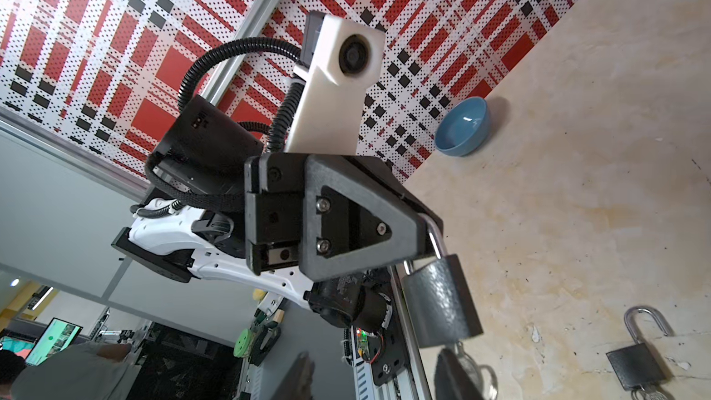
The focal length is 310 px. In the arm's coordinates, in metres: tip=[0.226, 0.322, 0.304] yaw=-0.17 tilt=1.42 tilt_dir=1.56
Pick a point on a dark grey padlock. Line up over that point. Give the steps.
Dark grey padlock: at (440, 300)
Going straight down, the gripper lands: below the picture
Error right in the picture ≈ 0.018 m
Error up in the picture ≈ 0.023 m
Picture right, in the arm's axes = (cos(yaw), sin(yaw)) = (cos(-0.17), sin(-0.17)) = (0.986, -0.169)
Picture up, in the arm's axes = (-sin(yaw), cos(yaw)) = (0.169, 0.986)
Move = error right × picture right + error up × picture up = 0.018 × (0.986, -0.169) + 0.023 × (0.169, 0.986) = (0.022, 0.020) m
New position = tip + move = (0.226, 0.322) + (0.022, 0.020) = (0.248, 0.342) m
Distance to move = √(0.022² + 0.020²) = 0.030 m
Lined up already (within 0.02 m)? 0.030 ≥ 0.02, so no
